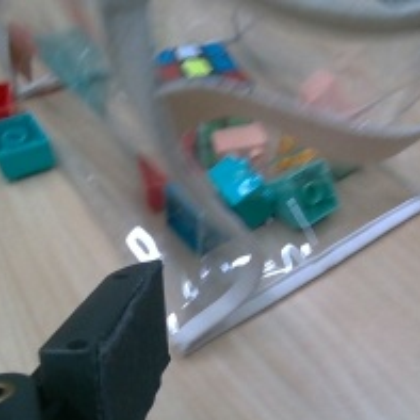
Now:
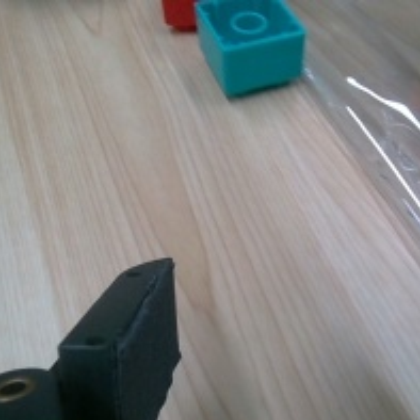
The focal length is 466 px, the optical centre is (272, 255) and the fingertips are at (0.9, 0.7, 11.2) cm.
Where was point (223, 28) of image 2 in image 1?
out of view
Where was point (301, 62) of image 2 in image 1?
[52, 156]
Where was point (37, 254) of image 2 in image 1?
out of view
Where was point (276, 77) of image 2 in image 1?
[35, 167]
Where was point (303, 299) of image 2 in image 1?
[47, 291]
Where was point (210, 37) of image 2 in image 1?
out of view
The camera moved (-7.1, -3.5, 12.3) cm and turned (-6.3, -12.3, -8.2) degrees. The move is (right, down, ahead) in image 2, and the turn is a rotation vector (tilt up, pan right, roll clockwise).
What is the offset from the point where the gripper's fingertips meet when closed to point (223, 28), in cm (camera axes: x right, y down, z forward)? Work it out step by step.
Match in image 1: out of view, so can't triangulate
Depth by eye ~ 17.0 cm
Right of the camera = (x - centre x) * depth / focal length = (223 - 272) * 17.0 / 466 = -1.8 cm
Down from the camera = (y - centre y) * depth / focal length = (28 - 255) * 17.0 / 466 = -8.3 cm
Offset = (right, down, depth) - fingertips = (-1.8, -8.3, 17.0) - (0.9, 0.7, 11.2) = (-2.7, -9.0, 5.8) cm
Between the fingers? no
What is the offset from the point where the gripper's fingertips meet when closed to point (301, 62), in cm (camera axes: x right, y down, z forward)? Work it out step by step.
Match in image 1: (52, 156)
Lens distortion: small
Corrected for the turn = (52, 156) rotated by (6.3, 12.3, 8.2) degrees = (178, 87)
Shift in x = 178 - 301 = -123 px
Pixels from centre = 178 - 272 = -94 px
Depth = (focal length * move right - pixels from centre * move ahead) / shift = (466 * (-7.1) - (-94) * 12.3) / (-123) = (-3308.6 - (-1156.2)) / (-123) = -2152.4 / (-123) = 17.5 cm
Right of the camera = (x - centre x) * depth / focal length = (301 - 272) * 17.5 / 466 = 1.1 cm
Down from the camera = (y - centre y) * depth / focal length = (62 - 255) * 17.5 / 466 = -7.2 cm
Offset = (right, down, depth) - fingertips = (1.1, -7.2, 17.5) - (0.9, 0.7, 11.2) = (0.2, -7.9, 6.3) cm
Between the fingers? no
